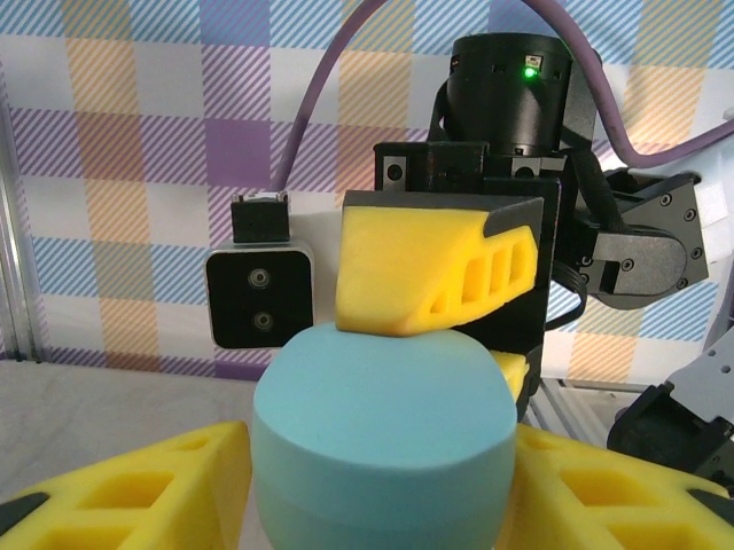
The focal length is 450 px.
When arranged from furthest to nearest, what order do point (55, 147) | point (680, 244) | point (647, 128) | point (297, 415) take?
point (55, 147) > point (647, 128) > point (680, 244) > point (297, 415)

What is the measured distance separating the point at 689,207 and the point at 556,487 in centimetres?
21.6

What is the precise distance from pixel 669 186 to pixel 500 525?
0.218m

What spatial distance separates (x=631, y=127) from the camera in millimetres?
563

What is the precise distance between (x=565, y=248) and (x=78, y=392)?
588 mm

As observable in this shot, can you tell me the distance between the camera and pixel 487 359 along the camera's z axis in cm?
8.2

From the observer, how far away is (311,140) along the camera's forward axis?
0.588 metres

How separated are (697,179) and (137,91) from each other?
61.5 centimetres

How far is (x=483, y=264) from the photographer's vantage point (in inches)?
3.91

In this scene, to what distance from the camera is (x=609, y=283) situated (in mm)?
219

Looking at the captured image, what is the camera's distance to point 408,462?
60mm

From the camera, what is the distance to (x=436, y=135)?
0.227 m

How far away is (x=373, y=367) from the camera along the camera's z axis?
0.257 ft

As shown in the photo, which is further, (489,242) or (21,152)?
(21,152)

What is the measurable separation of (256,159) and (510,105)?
456 mm

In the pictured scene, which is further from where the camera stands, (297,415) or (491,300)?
(491,300)

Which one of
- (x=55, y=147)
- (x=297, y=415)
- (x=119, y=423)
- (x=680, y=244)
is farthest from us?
(x=55, y=147)

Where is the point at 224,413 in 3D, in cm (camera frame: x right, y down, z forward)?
(-16.3, 16.4, 53.9)

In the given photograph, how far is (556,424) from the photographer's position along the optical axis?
0.552 meters

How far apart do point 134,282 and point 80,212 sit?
4.79 inches

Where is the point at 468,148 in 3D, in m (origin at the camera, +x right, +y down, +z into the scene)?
(0.035, -0.042, 0.147)

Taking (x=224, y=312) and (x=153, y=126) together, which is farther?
(x=153, y=126)

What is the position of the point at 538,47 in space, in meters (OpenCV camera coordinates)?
(0.078, -0.100, 0.195)
